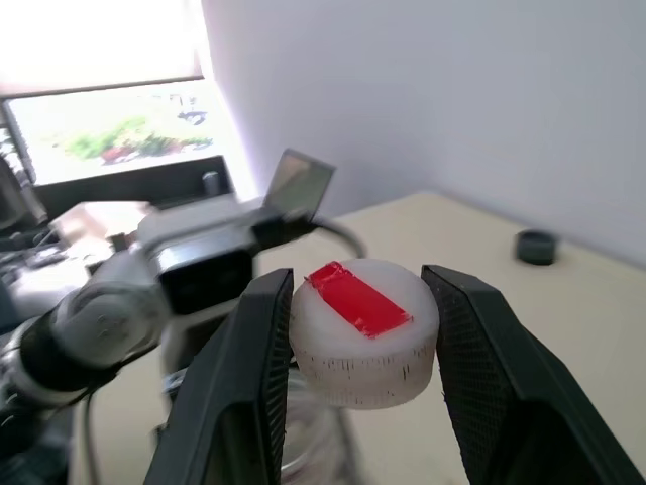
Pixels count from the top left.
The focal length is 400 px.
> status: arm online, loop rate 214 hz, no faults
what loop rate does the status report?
214 hz
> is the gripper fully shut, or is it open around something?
partly open, gripping something
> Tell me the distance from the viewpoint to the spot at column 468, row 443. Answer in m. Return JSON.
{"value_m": 0.074}
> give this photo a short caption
gripper holding a white cap with red tape
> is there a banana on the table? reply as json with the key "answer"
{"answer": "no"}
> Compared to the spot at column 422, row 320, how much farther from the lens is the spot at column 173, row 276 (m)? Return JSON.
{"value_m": 0.076}
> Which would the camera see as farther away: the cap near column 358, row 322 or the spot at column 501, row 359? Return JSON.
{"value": "cap near column 358, row 322"}
